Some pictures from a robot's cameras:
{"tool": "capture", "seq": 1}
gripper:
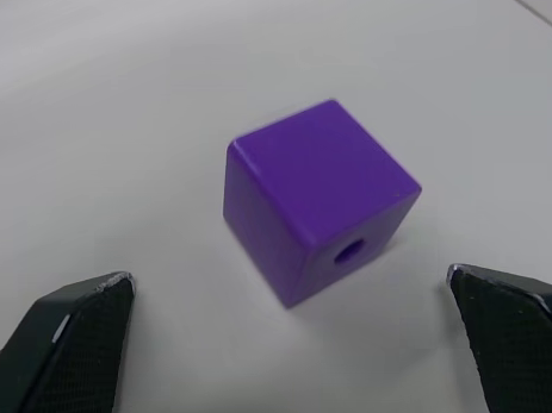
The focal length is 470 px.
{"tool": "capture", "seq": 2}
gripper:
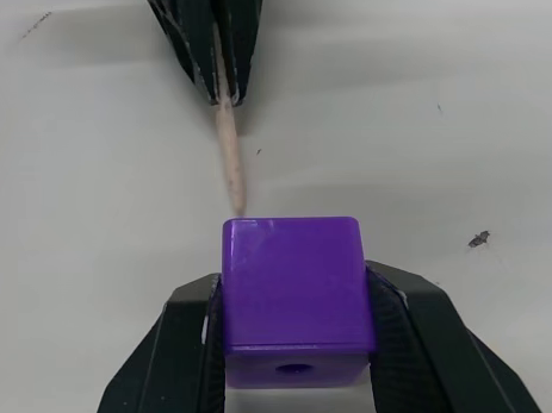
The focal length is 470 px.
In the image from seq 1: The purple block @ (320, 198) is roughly 0.037 m across.
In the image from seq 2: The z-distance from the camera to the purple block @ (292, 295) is 0.085 m.
